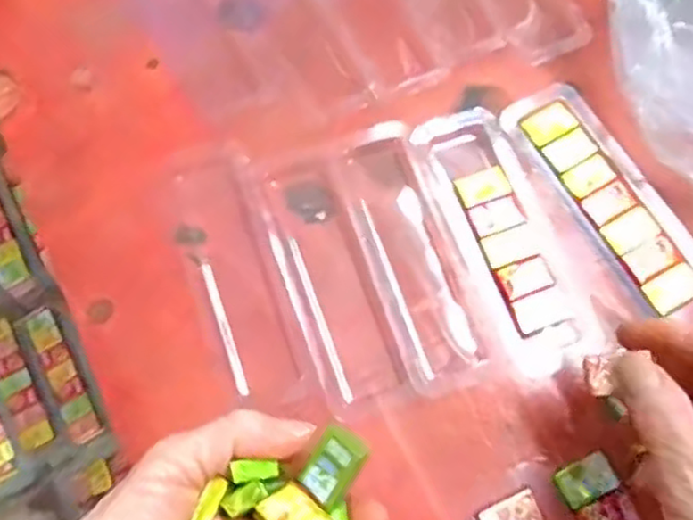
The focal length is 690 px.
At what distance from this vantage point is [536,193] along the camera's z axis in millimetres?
349

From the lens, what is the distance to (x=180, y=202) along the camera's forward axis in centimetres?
35.0

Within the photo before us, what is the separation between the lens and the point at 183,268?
0.338 m

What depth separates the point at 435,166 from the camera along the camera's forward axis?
35.3 cm

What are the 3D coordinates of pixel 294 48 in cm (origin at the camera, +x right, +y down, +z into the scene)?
(-2.9, -11.8, 38.3)

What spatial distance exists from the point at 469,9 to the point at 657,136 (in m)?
0.128

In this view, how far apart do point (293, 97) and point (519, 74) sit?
123 millimetres

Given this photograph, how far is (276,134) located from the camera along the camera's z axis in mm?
363

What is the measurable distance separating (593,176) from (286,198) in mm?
157

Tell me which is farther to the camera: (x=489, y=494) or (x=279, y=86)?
(x=279, y=86)

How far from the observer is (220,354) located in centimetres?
31.6

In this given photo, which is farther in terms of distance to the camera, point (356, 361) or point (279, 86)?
point (279, 86)

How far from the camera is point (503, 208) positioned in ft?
1.134

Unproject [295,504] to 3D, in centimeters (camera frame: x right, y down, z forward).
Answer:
(-1.8, 8.5, 24.1)

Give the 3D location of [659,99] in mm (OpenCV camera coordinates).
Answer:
(152, -78, 339)

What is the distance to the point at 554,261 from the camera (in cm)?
34.0

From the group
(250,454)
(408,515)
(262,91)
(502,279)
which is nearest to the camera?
(250,454)

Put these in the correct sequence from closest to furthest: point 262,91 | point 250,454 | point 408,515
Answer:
point 250,454 < point 408,515 < point 262,91

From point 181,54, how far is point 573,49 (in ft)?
0.711

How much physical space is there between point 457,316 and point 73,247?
194 mm

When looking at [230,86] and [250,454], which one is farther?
[230,86]

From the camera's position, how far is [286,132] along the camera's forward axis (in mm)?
363

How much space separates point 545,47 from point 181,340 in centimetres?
25.0
